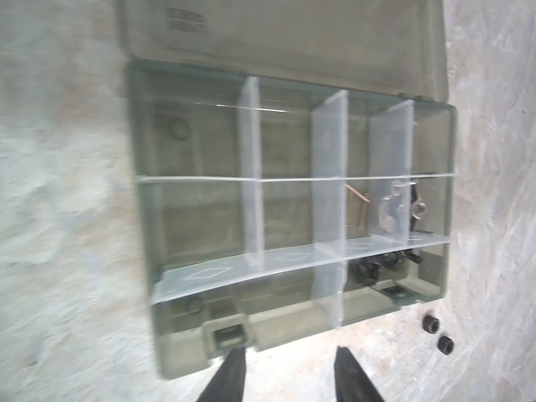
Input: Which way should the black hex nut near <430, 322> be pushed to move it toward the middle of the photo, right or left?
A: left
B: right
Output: A
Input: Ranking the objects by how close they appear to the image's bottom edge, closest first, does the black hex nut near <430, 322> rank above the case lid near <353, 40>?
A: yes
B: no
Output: A
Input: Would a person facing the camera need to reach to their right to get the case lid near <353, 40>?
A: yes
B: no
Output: B
